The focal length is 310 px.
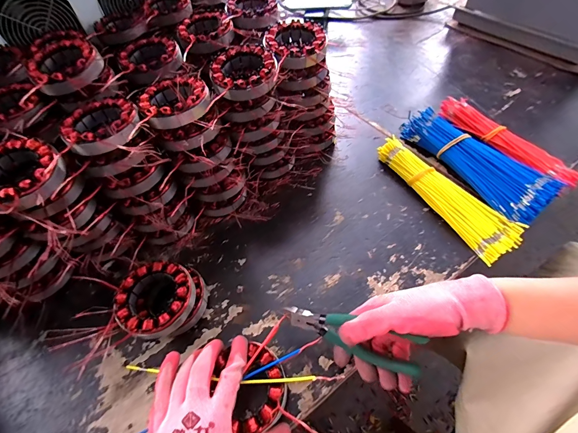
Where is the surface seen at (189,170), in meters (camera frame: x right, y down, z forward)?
(-0.132, -0.061, 0.401)

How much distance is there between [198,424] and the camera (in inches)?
10.19

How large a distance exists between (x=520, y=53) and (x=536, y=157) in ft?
1.14

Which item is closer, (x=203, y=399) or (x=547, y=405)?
(x=203, y=399)

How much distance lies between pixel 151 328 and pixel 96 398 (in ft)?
0.36

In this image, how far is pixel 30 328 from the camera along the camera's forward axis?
39.5 centimetres

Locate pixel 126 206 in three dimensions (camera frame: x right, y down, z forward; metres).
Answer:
(-0.215, -0.013, 0.399)

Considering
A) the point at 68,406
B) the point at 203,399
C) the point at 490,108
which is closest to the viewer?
the point at 203,399

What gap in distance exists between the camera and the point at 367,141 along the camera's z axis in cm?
56.5

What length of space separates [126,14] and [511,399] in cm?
83.8

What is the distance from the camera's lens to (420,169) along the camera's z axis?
48.5 cm

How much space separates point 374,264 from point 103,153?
1.203ft

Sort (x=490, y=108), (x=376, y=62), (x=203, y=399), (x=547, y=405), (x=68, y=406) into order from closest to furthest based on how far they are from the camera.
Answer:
(x=203, y=399), (x=68, y=406), (x=547, y=405), (x=490, y=108), (x=376, y=62)

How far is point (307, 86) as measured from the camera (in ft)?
1.45

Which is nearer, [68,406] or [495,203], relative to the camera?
[68,406]

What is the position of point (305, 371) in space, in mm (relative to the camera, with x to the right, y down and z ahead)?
(18, 174, 348)

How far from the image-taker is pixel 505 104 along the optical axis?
1.973 feet

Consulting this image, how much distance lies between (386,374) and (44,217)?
396 mm

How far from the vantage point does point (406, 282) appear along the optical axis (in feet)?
1.32

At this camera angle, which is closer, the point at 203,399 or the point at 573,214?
the point at 203,399

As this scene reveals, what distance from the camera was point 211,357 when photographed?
1.027ft

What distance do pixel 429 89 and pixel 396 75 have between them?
0.08m

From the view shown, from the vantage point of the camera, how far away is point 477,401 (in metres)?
0.42
